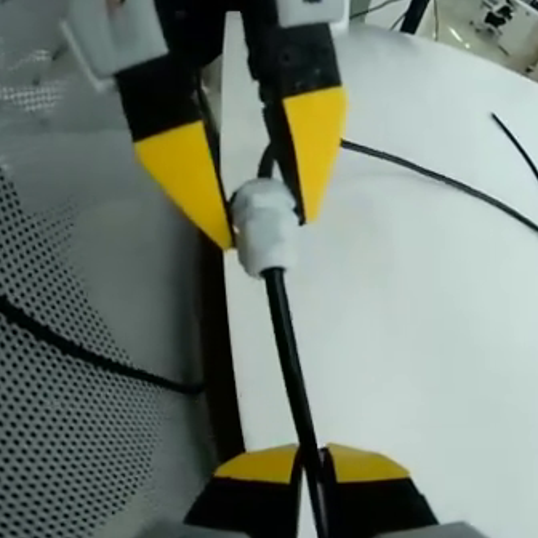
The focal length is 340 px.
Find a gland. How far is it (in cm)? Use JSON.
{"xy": [261, 224], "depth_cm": 10.0}
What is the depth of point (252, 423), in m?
0.18
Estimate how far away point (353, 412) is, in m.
0.20
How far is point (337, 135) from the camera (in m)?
0.10
